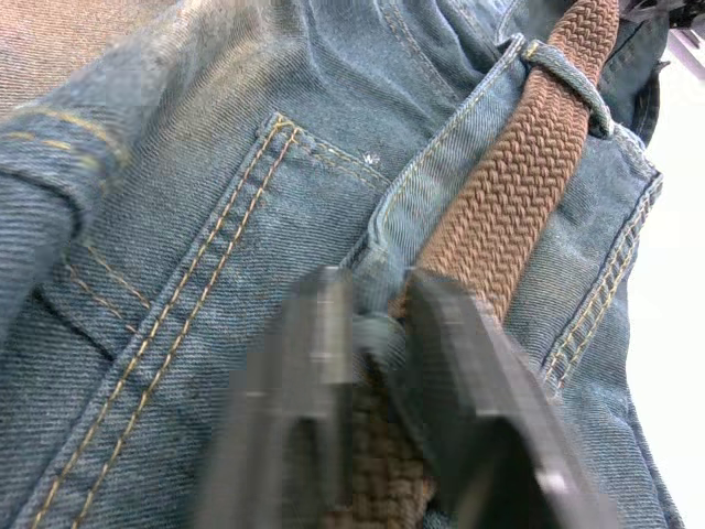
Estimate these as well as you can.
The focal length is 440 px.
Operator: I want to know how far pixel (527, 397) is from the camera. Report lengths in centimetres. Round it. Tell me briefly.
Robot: Looks like 6cm.
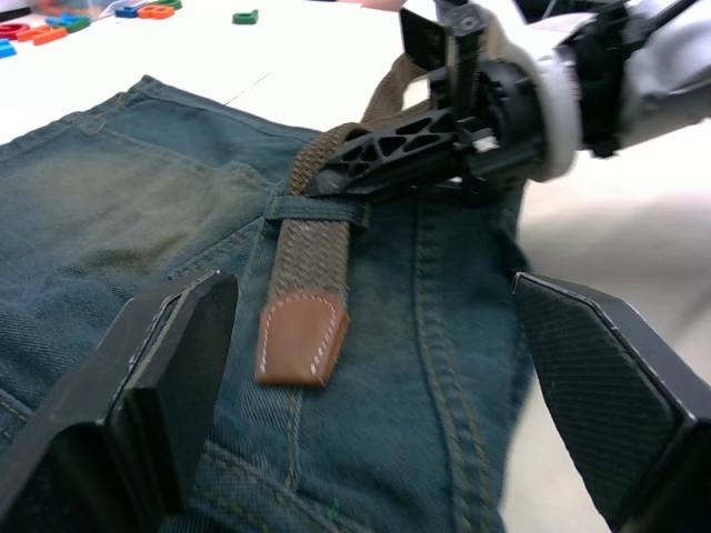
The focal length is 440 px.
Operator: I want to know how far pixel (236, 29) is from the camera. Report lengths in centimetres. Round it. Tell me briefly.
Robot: Looks like 56cm.
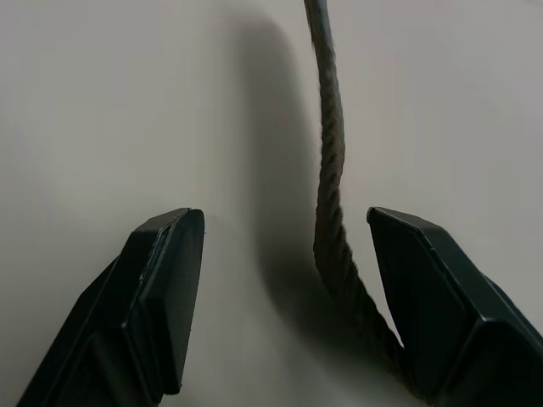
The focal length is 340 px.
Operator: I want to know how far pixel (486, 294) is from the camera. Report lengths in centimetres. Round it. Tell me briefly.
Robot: Looks like 6cm.
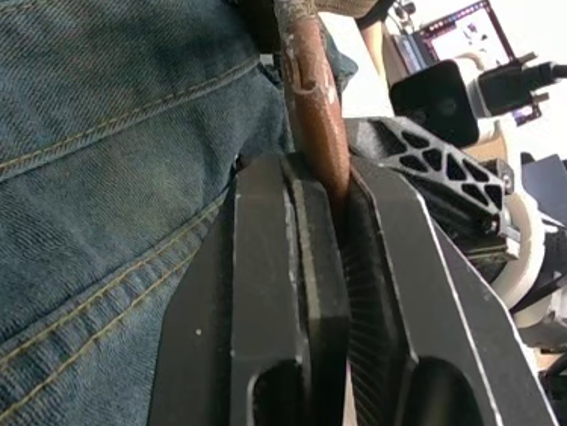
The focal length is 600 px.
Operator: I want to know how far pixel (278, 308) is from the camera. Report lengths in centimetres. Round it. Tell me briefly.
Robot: Looks like 6cm.
